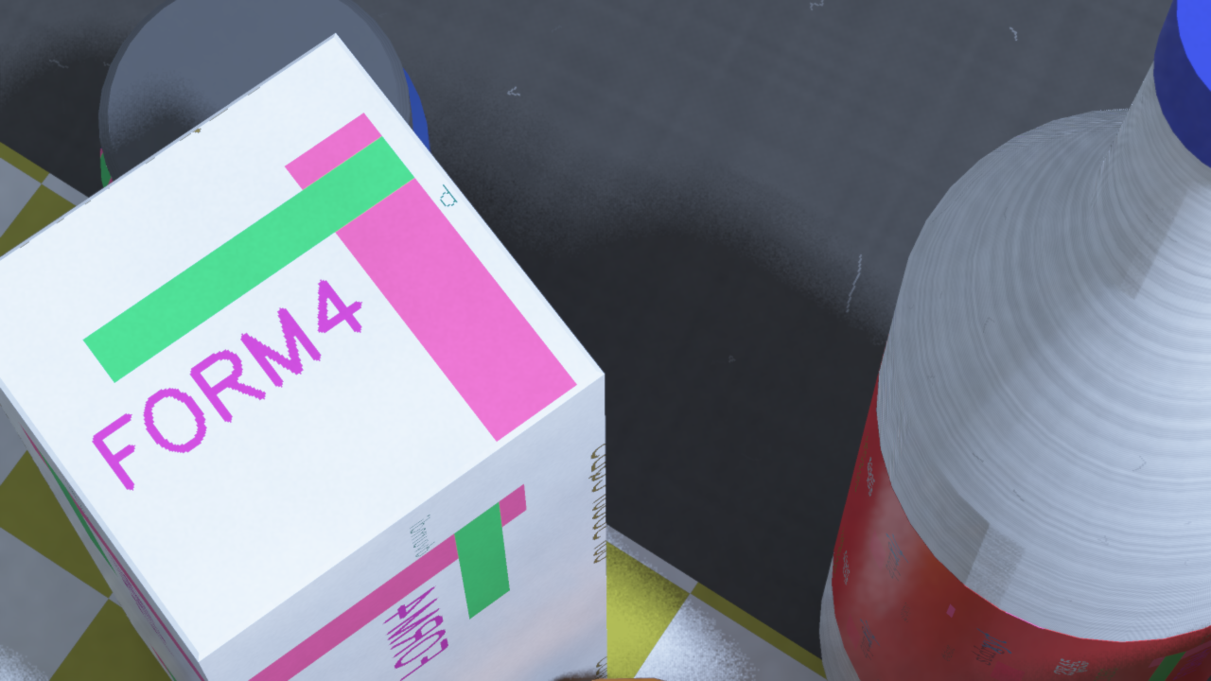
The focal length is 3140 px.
1. Between pixel 90,270 and pixel 638,130, what's closest to the camera?
pixel 90,270
2. What is the depth value of pixel 482,678? [m] Digits only.
0.570
3. Checking: how far is pixel 445,636 from my camera right now? [m] Digits only.
0.526
